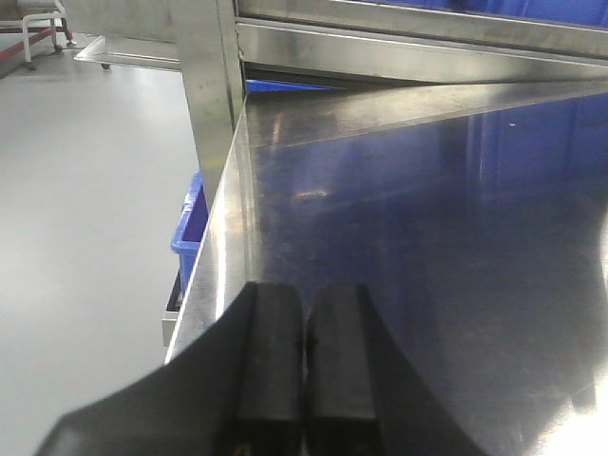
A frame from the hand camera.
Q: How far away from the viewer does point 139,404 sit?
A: 6.5 cm
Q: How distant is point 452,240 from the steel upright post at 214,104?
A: 35.0 cm
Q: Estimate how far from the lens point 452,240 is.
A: 31.3 cm
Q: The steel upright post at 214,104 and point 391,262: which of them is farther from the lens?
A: the steel upright post at 214,104
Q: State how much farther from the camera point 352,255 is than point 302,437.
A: 22.1 cm
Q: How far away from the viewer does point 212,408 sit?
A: 6.6 cm
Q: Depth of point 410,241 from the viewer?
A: 31.1 cm
